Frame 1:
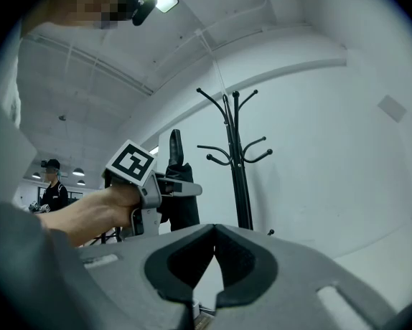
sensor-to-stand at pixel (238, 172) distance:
40.8 cm
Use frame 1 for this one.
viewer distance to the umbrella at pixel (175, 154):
25.8 cm
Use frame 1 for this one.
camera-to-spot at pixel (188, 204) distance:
22.5 cm
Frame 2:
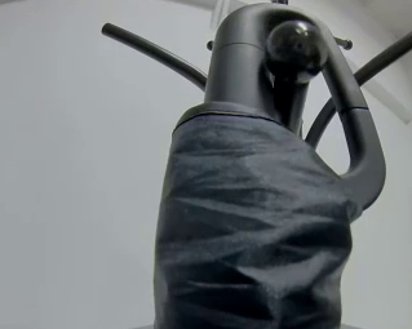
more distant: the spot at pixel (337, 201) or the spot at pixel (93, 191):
the spot at pixel (93, 191)
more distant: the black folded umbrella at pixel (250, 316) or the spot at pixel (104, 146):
the spot at pixel (104, 146)
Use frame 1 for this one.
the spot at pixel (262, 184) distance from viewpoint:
63.6 cm
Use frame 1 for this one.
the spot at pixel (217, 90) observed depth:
100.9 cm
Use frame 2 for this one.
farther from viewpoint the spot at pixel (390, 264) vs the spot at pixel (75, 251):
the spot at pixel (390, 264)
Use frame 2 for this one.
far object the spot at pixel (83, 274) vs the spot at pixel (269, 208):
the spot at pixel (83, 274)
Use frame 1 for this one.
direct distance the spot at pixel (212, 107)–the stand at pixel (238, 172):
90.4 cm
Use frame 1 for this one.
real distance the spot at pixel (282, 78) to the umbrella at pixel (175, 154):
113.2 cm
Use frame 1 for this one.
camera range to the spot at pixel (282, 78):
67.9 cm
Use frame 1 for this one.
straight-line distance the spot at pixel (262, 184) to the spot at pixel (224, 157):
35.3 cm
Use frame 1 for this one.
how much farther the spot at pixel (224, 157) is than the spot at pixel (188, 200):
61.3 cm
